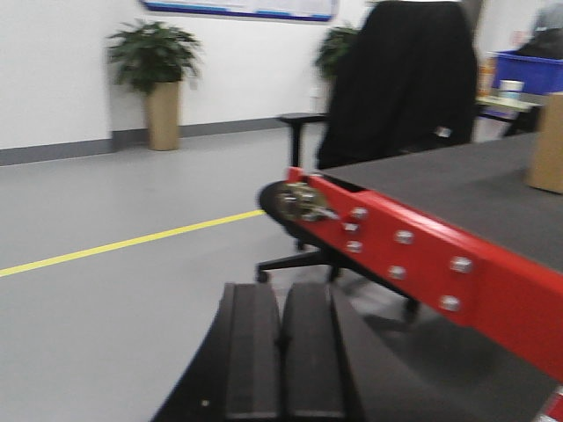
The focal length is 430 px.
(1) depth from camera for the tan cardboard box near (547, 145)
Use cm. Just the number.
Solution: 76
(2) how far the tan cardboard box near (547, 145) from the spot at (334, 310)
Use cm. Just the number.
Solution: 81
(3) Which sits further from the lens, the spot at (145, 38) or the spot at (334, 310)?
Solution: spot at (145, 38)
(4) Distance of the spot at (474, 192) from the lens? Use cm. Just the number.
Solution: 75
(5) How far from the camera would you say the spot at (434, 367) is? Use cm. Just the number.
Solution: 142
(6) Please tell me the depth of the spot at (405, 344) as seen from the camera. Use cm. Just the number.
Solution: 151
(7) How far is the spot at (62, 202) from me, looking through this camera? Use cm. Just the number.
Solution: 245
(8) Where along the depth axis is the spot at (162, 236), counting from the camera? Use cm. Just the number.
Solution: 214
